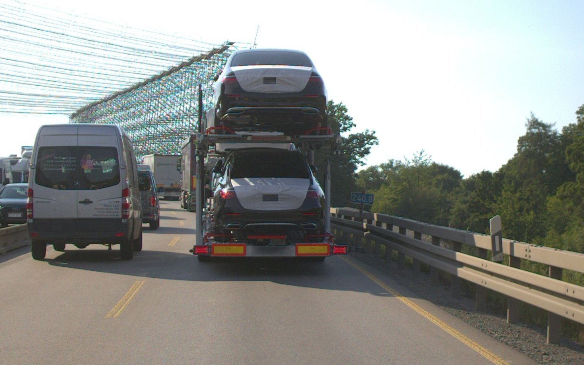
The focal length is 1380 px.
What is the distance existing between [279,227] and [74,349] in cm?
955

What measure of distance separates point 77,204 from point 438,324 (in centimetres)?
1182

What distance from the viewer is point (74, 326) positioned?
14.7m

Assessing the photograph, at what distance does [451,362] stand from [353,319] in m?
3.78

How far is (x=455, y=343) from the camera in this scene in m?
13.6

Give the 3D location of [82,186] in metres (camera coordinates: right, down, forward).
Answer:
(-3.89, 0.07, 25.60)

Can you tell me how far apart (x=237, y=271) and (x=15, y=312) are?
8172 millimetres

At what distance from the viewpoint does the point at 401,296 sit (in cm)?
1908

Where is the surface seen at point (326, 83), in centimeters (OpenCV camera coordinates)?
(55, -158, 2218)

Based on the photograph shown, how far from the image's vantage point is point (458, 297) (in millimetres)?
20031

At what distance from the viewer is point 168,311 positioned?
16496mm

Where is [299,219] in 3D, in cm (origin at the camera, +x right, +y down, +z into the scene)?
(13, 63, 2393)

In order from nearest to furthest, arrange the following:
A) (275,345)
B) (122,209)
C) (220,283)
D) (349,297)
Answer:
1. (275,345)
2. (349,297)
3. (220,283)
4. (122,209)

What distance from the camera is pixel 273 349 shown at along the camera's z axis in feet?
42.0

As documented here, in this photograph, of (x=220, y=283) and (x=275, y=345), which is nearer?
(x=275, y=345)

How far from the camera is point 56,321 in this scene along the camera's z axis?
15169 mm

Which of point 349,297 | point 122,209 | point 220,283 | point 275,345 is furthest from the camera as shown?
point 122,209

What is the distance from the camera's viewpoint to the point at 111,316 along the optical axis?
620 inches

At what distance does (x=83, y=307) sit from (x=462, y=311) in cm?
474

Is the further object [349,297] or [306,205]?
[306,205]

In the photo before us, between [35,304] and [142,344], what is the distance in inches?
174

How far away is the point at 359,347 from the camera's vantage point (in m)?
13.1

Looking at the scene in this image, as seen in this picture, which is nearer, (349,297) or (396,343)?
(396,343)
